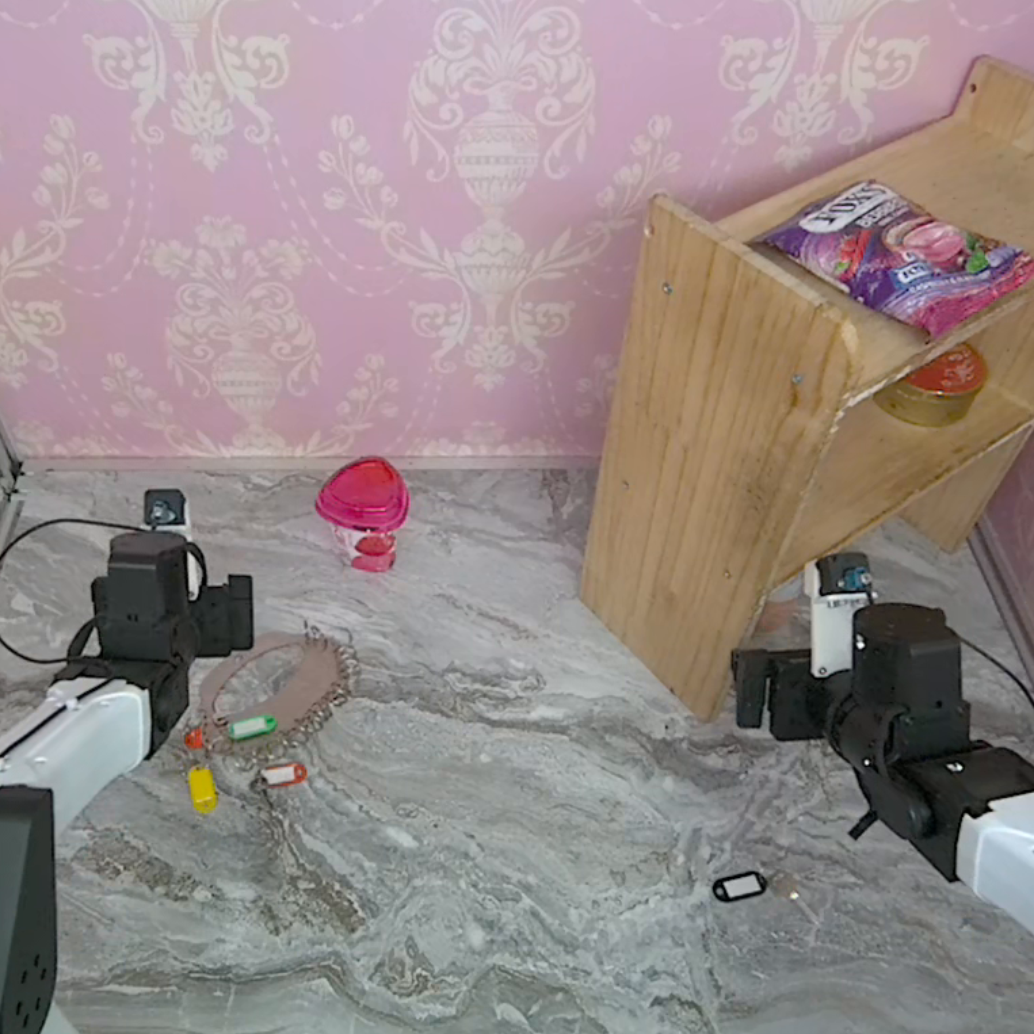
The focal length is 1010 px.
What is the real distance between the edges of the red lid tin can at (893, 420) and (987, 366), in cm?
10.1
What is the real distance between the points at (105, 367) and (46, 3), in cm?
40.3
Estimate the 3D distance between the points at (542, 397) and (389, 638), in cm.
35.1
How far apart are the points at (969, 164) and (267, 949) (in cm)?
91.1
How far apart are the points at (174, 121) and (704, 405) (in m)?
0.56
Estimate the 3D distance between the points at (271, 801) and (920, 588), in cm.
74.1
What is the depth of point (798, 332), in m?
0.68
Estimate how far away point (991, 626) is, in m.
1.09
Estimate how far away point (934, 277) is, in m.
0.71
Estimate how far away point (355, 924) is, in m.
0.87
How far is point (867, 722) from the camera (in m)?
0.70
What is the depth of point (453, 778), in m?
0.97
